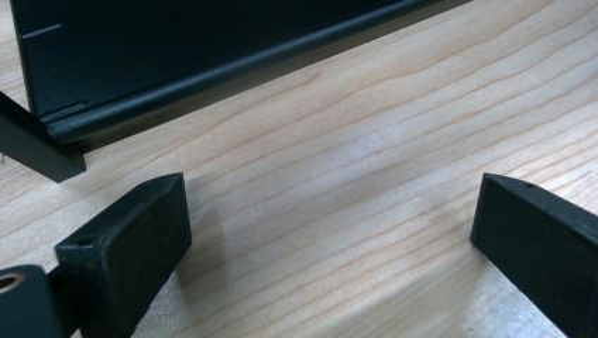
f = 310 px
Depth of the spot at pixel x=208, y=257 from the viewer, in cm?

9.6 cm.

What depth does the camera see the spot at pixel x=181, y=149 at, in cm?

11.2 cm.

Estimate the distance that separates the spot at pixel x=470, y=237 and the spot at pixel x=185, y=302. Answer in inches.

3.5 in.

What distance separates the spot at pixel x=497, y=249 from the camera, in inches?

3.2 in.

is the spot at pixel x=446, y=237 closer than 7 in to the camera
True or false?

True.

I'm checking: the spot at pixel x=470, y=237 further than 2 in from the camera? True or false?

True.

